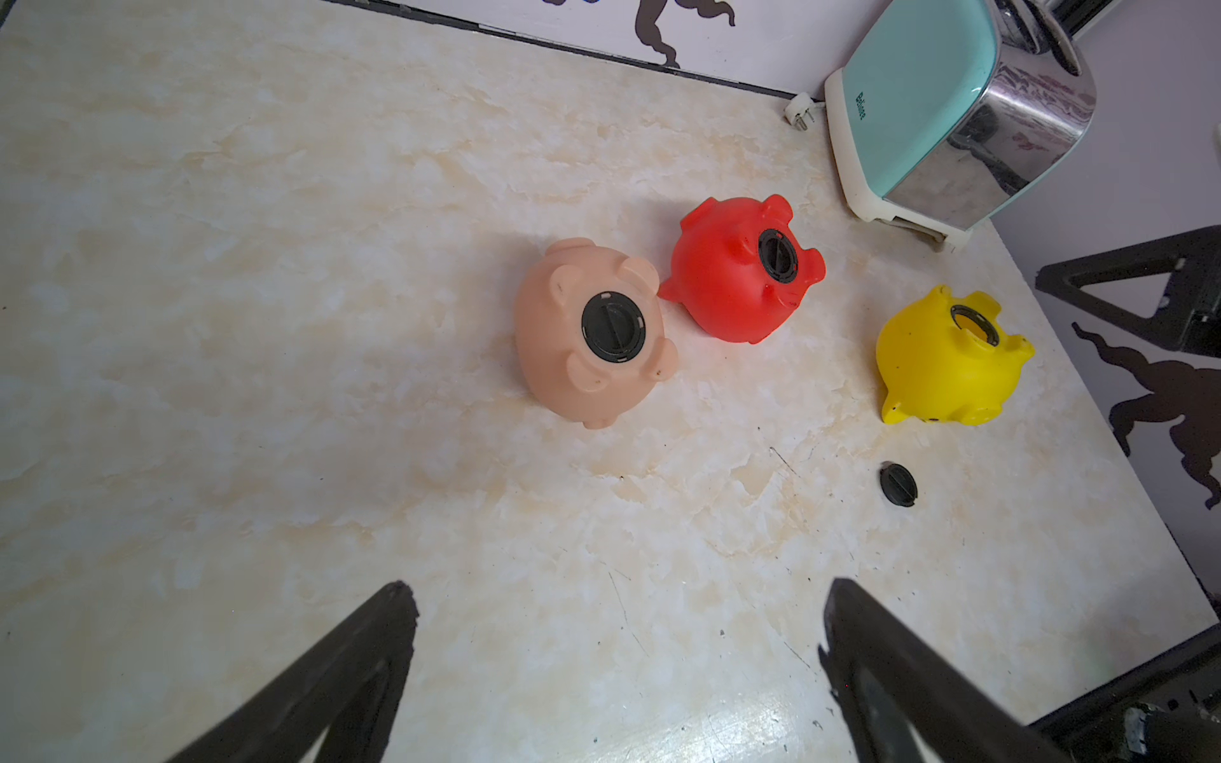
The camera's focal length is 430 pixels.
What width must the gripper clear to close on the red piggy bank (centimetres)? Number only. 11.5
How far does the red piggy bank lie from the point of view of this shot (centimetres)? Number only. 32.6
